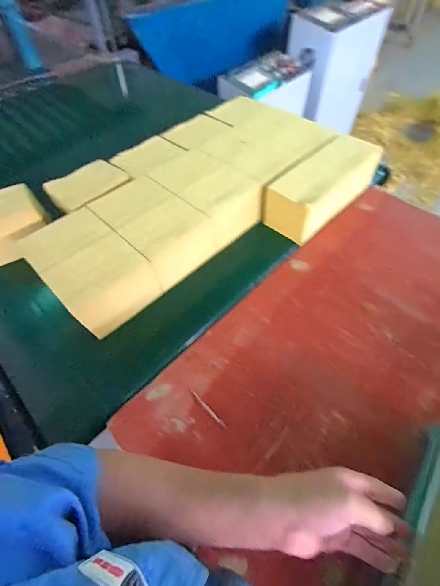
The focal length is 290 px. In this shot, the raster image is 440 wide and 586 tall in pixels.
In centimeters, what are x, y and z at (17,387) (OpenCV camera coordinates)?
(-35.1, 16.4, 50.5)

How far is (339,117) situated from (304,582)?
2.55 meters

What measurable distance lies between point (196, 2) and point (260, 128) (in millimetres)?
1623

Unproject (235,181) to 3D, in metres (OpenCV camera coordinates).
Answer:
(0.036, -0.251, 0.654)

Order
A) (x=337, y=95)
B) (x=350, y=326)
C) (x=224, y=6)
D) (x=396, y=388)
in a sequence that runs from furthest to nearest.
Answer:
(x=337, y=95) > (x=224, y=6) > (x=350, y=326) > (x=396, y=388)

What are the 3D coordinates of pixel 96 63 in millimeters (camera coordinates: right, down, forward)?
(-659, -1227, 1550)

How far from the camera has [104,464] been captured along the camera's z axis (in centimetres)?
28.3

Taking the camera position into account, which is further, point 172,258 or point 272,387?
point 172,258

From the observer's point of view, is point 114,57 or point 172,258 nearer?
point 172,258

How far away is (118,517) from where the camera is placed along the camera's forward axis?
264 millimetres

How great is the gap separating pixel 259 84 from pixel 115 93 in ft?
2.73

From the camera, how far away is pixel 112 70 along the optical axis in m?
1.60

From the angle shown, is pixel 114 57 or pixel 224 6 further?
pixel 224 6

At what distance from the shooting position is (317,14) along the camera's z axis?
1.68 m

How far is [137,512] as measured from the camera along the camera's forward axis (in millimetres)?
269

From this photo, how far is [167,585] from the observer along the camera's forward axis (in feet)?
0.67

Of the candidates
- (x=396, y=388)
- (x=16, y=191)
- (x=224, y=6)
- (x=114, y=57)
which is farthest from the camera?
(x=224, y=6)

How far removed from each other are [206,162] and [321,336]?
482 mm

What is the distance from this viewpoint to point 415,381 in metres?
0.52

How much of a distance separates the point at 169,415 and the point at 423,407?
0.43 meters

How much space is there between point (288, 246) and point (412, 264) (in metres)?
0.29

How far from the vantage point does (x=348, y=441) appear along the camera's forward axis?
0.47m

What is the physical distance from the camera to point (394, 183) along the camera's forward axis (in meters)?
2.23
